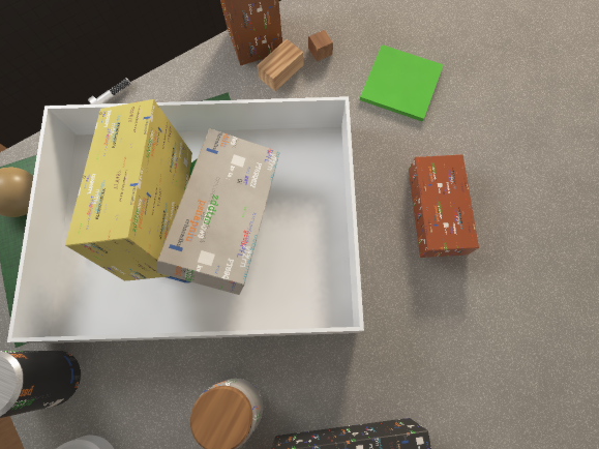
Camera distance of the can at pixel (24, 382) in inches? Format: JSON
Answer: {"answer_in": 17.2}
I'd like the distance from the camera to the box at pixel (442, 206). In inches, please. Format: JSON
Answer: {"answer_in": 21.8}
What's the depth to the block at pixel (320, 46) in inches? Format: JSON
Answer: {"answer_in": 25.4}
Pick the nearer of point (16, 384) and point (312, 301). Format: JSON
Answer: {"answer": "point (16, 384)"}
Point (149, 264) closer than 9 inches to the lens? Format: JSON
Answer: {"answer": false}
What depth does the camera see point (12, 446) at in inches? Format: JSON
Answer: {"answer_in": 44.3}
I'm trying to tell which is farther from the camera, point (280, 99) or point (18, 60). Format: JSON
Answer: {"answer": "point (18, 60)"}
Estimate depth: point (161, 122). In inches, please. Format: JSON
Answer: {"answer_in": 19.6}
